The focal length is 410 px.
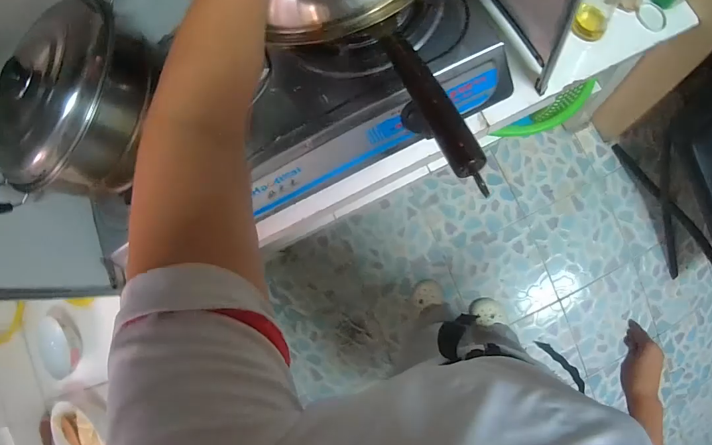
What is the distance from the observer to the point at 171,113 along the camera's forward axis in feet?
0.74

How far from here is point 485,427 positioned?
0.732 ft

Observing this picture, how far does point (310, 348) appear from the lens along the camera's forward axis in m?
1.43

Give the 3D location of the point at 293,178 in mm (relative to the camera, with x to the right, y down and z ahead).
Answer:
(-90, -62, 579)

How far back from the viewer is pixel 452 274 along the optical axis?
134.8 cm

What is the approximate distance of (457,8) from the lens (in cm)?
50.0

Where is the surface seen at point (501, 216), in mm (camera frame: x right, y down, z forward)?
(480, -18, 1299)

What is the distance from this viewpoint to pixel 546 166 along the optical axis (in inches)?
48.99

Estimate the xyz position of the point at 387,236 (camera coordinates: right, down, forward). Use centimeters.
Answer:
(10.7, 4.8, 139.0)

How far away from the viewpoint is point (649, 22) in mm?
503

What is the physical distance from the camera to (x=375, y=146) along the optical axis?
0.56 metres

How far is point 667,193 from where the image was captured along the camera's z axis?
1.07 metres

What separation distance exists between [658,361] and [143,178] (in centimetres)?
59.3

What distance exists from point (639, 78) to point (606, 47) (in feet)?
1.51

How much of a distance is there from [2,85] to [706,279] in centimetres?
191.7

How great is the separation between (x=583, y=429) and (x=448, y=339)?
0.829ft
